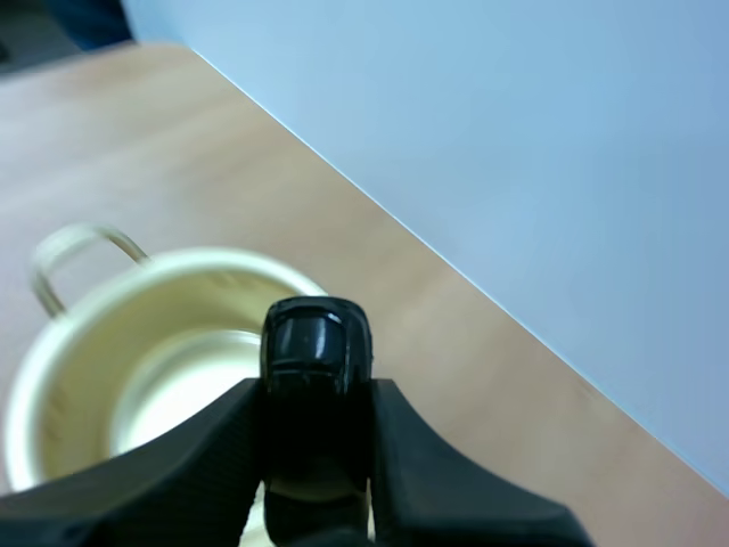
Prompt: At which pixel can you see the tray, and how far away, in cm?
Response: I'd need a view that shows the tray, and this one doesn't.

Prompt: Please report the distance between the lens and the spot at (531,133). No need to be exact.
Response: 25 centimetres.

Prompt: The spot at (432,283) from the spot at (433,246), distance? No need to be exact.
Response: 4 centimetres.

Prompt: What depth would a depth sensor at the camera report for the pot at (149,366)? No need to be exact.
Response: 27 centimetres.

